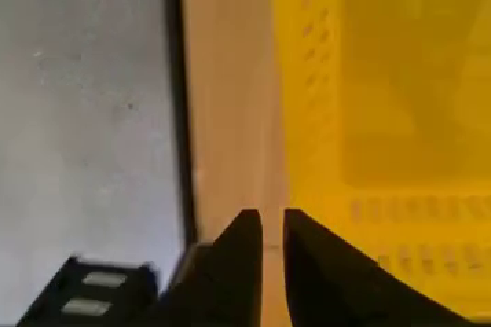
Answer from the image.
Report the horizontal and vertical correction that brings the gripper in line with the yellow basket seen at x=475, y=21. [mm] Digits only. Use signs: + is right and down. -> [77, -45]
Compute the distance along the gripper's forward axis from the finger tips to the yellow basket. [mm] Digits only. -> 71
